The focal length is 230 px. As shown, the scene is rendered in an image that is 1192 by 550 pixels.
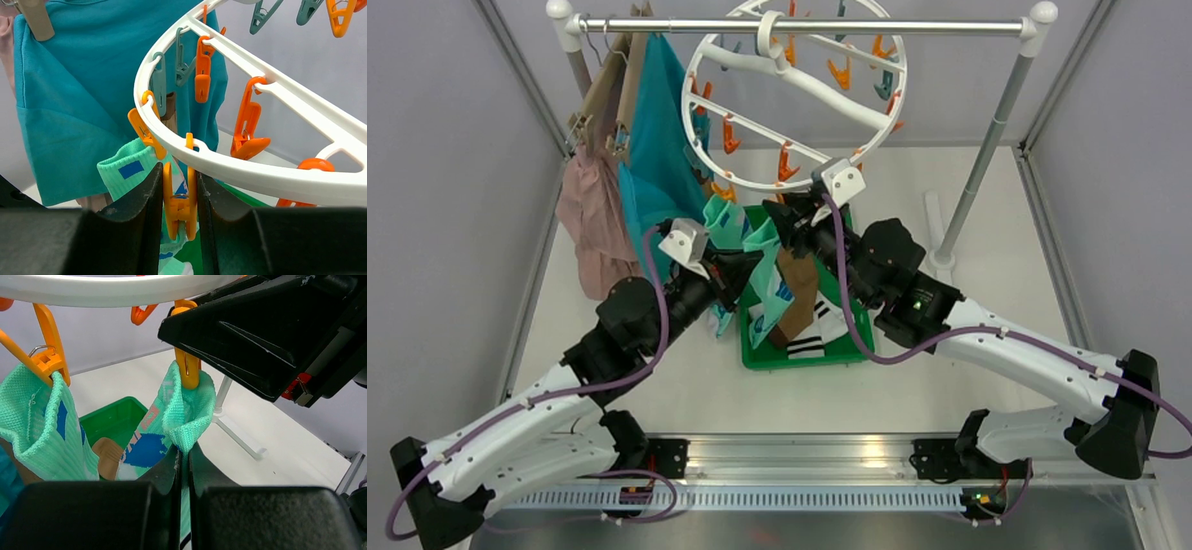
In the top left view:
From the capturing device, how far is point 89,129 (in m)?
0.28

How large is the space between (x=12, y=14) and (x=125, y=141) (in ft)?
0.61

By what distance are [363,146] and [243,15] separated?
0.57 meters

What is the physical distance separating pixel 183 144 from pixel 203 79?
13.0 centimetres

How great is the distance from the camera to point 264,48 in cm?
57.0

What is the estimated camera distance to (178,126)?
425 millimetres

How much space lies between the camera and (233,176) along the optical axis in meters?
0.10

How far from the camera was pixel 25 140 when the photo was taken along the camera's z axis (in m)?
0.25

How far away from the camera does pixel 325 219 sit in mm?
33

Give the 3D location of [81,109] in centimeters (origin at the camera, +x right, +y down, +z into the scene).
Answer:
(-11.8, -3.4, 26.1)

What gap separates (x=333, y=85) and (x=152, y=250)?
0.58m

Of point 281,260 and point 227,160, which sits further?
point 227,160

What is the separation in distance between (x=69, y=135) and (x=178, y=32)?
0.582ft

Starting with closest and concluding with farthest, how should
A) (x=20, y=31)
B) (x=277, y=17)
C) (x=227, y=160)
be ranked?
(x=227, y=160)
(x=20, y=31)
(x=277, y=17)

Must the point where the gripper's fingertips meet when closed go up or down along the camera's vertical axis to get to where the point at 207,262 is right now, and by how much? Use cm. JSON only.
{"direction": "down", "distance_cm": 2.6}

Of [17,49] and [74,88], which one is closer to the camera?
[17,49]

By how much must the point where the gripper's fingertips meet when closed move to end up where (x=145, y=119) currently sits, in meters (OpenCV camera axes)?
(-0.024, -0.034, 0.009)

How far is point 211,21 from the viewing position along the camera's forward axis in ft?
1.19

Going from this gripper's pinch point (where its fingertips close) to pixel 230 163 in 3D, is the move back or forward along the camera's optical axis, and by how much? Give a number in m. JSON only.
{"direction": "back", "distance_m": 0.051}

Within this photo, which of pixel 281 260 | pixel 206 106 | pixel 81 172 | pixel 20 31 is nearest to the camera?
pixel 281 260

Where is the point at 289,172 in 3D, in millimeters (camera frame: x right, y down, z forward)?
(41, 13, 85)

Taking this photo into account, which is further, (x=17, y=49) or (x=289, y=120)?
(x=289, y=120)

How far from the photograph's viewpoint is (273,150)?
2.307 feet

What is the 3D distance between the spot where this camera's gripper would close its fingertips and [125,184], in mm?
95

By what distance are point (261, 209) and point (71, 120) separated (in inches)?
10.54

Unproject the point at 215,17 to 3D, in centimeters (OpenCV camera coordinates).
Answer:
(5.4, -20.1, 36.8)

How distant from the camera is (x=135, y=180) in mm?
224
